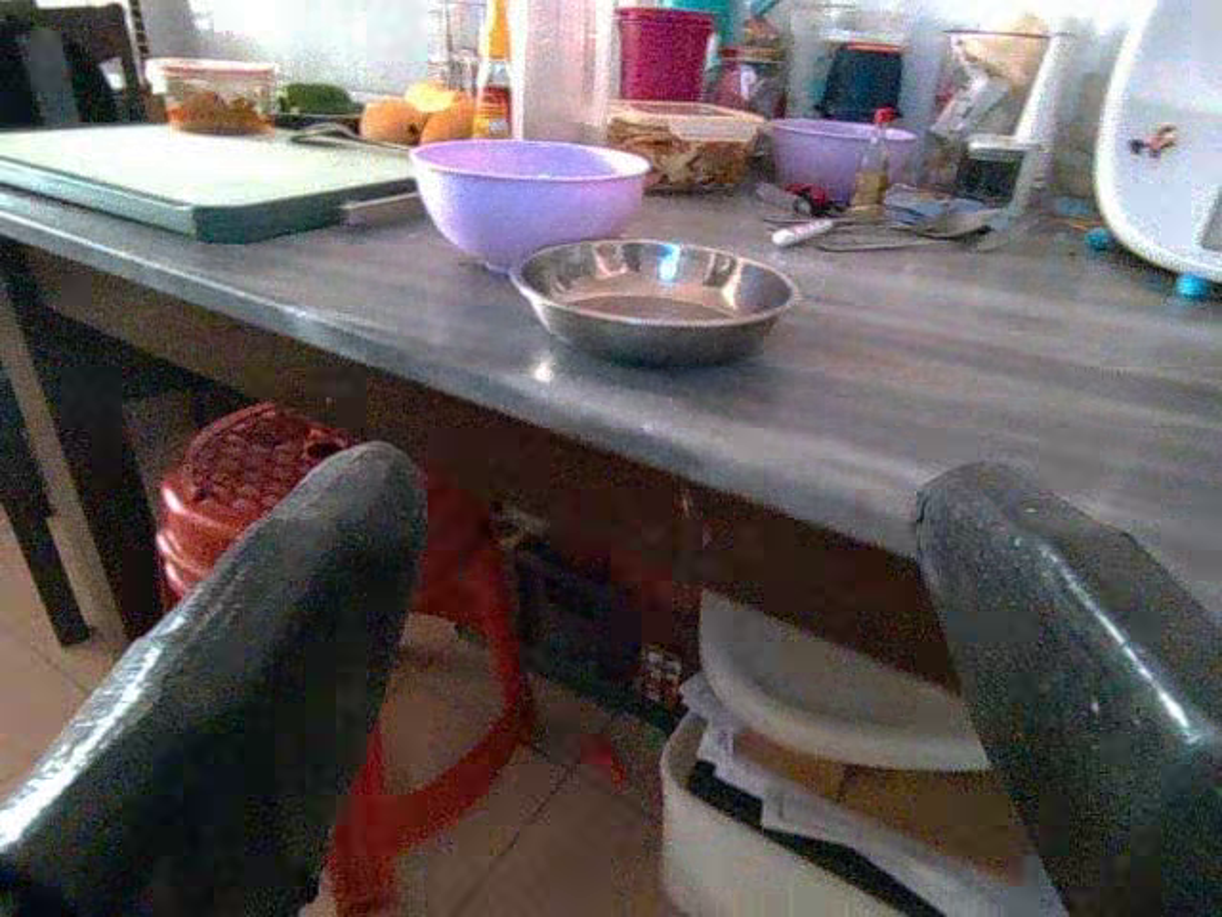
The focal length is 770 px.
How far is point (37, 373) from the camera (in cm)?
66.5
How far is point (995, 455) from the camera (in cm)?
28.3
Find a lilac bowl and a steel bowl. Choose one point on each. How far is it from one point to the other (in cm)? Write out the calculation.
Lilac bowl: at (506, 199), depth ≈ 40.5 cm
Steel bowl: at (634, 300), depth ≈ 40.8 cm
Gap in the image plane ≈ 8.6 cm
Depth gap = 40.8 - 40.5 = 0.3 cm
Straight-line distance = √(gap in the image plane² + depth gap²) = √(8.6² + 0.3²) = 8.6 cm
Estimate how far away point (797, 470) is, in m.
0.268
